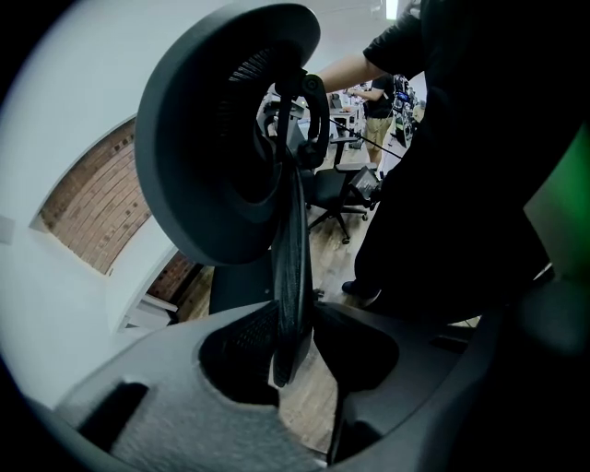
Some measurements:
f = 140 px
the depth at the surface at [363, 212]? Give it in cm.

About 136.0 cm from the camera.

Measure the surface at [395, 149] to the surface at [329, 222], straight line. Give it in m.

It's about 2.749 m.

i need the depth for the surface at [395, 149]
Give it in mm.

That's 2455 mm.

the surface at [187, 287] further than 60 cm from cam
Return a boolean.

True

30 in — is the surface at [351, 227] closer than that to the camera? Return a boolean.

False

